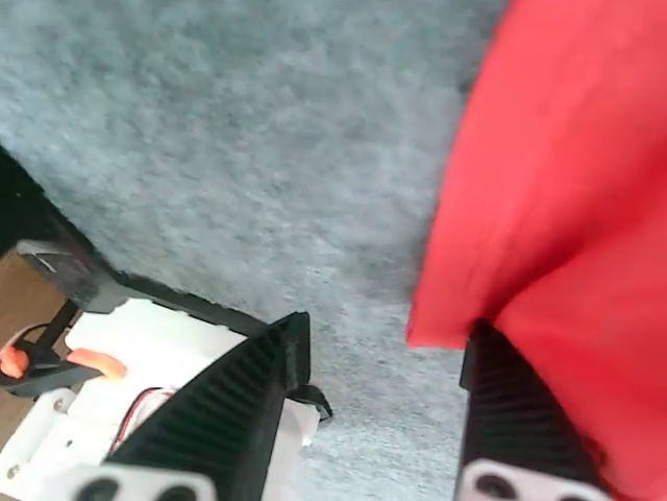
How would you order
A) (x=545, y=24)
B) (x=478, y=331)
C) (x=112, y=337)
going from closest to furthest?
1. (x=545, y=24)
2. (x=478, y=331)
3. (x=112, y=337)

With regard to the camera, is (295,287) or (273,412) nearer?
(273,412)

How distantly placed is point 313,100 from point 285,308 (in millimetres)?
82

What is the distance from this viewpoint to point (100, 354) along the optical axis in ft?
0.61

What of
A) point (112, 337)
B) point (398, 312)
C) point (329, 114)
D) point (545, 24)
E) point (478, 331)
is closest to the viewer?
point (545, 24)

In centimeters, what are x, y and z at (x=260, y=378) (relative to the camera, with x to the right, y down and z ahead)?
(-1.9, 2.8, 10.5)

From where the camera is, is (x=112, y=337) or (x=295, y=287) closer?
(x=295, y=287)

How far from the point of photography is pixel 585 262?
4.04 inches

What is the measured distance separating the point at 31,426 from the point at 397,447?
0.16m

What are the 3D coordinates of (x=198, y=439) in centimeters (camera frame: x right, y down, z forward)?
(-2.6, 3.4, 8.5)

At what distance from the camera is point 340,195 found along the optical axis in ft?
0.36

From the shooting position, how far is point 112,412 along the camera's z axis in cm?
18.7

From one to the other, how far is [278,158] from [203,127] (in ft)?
0.06

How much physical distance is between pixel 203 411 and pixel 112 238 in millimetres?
82

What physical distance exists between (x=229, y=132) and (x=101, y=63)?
1.14 inches

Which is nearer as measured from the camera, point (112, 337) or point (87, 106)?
point (87, 106)

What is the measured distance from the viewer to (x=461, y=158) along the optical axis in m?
0.09

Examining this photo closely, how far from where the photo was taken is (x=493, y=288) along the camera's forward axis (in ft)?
0.38

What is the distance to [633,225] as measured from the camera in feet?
0.30

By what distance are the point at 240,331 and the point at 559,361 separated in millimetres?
108

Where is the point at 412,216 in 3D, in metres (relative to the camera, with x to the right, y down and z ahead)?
(0.016, -0.008, 0.109)

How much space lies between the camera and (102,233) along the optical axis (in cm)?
15.0

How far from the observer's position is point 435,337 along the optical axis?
138mm
